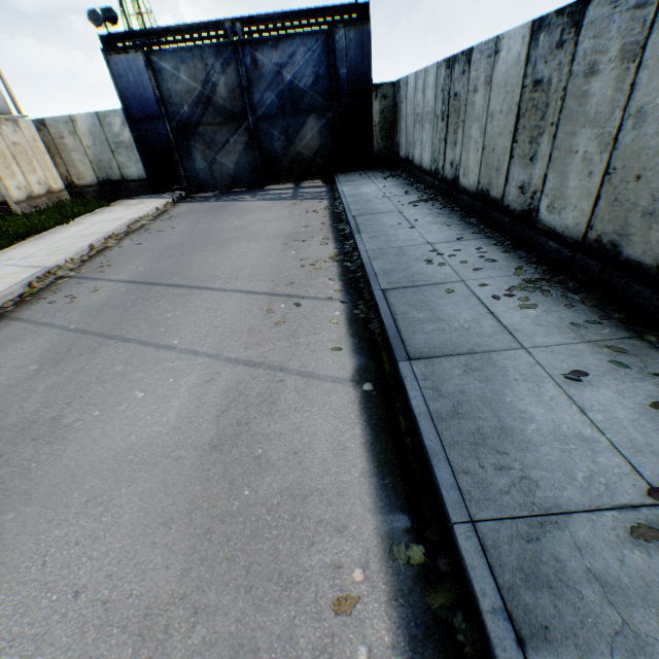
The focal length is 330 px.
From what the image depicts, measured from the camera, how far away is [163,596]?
2297 mm

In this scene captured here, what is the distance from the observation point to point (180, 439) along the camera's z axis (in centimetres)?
346

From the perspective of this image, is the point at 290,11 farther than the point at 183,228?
Yes

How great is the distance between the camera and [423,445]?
298cm

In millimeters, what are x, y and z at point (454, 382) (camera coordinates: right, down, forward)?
(1321, 560, 3480)

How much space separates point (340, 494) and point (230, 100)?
17317mm

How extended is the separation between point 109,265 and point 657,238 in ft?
34.6

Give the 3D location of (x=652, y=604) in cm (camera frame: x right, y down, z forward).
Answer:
(182, 156, 186)

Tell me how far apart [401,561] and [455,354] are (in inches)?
88.8

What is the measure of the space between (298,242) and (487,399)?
257 inches

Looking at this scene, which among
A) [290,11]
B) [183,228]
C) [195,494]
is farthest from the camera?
[290,11]

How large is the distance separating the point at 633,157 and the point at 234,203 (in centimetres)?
1282

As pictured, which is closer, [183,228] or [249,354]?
[249,354]

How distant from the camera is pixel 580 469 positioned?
2562mm

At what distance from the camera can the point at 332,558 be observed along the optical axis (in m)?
2.39

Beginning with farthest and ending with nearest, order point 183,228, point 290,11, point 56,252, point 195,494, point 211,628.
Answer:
point 290,11 → point 183,228 → point 56,252 → point 195,494 → point 211,628

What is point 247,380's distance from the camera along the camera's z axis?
13.6ft

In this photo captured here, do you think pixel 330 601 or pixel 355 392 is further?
pixel 355 392

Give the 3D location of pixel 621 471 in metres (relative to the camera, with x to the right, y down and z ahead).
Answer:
(2.23, 1.08, 2.52)

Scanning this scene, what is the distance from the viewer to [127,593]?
2.33 metres

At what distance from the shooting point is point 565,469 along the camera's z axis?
2.57 metres

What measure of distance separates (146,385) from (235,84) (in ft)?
50.8

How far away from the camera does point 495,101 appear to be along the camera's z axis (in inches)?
261
